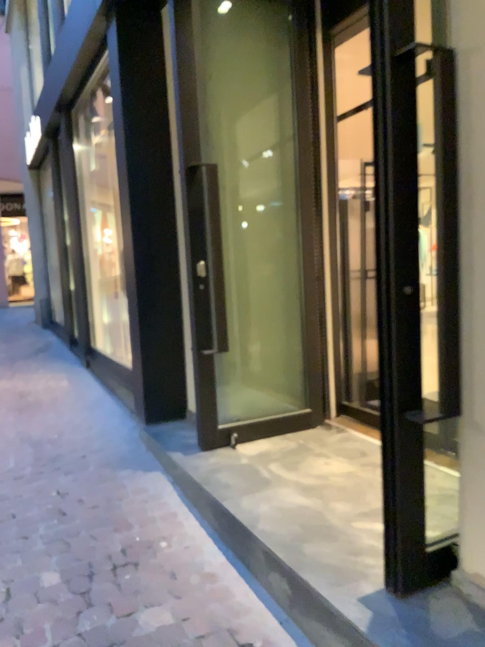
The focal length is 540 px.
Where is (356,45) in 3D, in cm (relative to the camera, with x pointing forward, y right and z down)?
(331, 70, -165)

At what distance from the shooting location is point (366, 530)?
6.48 feet

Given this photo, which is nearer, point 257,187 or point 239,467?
point 239,467

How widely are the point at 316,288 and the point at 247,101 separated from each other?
117 centimetres

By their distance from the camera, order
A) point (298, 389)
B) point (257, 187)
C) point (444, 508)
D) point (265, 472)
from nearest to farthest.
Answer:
point (444, 508) < point (265, 472) < point (257, 187) < point (298, 389)

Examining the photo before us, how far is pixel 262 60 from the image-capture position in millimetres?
3143

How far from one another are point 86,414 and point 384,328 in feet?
9.72

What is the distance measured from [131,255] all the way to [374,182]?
2219mm

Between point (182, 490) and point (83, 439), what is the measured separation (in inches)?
40.8

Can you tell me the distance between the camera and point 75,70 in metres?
4.28

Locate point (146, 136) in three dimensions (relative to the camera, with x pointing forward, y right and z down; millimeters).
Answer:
(3385, -591, -1120)

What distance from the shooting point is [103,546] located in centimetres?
231

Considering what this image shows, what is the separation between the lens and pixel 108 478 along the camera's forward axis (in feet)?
9.69

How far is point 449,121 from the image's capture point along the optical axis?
1.48m

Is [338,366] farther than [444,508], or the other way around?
[338,366]

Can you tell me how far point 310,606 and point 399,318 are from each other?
94 centimetres

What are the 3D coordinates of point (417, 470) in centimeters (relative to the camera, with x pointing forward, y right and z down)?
(158, 51, 45)

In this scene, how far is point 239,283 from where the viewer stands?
3203 mm

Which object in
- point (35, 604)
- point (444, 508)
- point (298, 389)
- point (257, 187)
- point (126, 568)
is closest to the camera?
point (444, 508)

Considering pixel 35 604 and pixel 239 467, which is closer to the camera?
pixel 35 604

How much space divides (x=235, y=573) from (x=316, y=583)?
48cm

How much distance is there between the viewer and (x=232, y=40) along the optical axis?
10.1 feet

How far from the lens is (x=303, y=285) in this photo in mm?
3352
